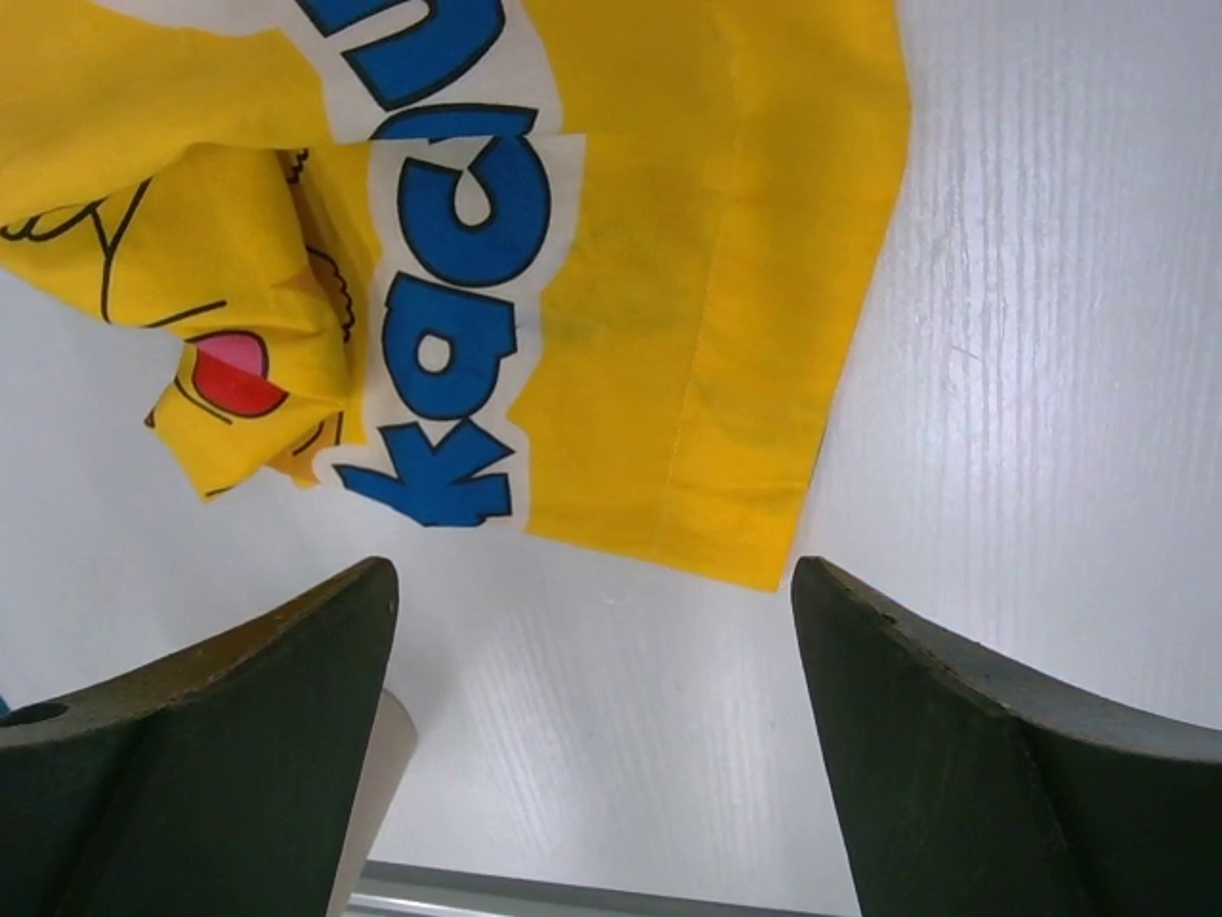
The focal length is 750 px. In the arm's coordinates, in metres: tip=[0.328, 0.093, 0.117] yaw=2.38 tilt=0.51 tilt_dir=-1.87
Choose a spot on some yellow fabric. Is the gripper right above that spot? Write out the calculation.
Yellow fabric: at (197, 190)
Spot straight below the gripper: (674, 400)
Gap right in the picture ≈ -0.126 m
Gap up in the picture ≈ 0.064 m
Picture right, in the arm's axes = (cos(yaw), sin(yaw)) = (cos(2.38), sin(2.38)) = (-0.724, 0.690)
Picture up, in the arm's axes = (-sin(yaw), cos(yaw)) = (-0.690, -0.724)
Move = gap right × picture right + gap up × picture up = -0.126 × (-0.724, 0.690) + 0.064 × (-0.690, -0.724) = (0.047, -0.133) m
New position = tip + move = (0.328, 0.093) + (0.047, -0.133) = (0.375, -0.040) m
Distance to move = √(0.047² + (-0.133)²) = 0.141 m
Lined up (within 0.02 m)? 0.141 ≥ 0.02, so no
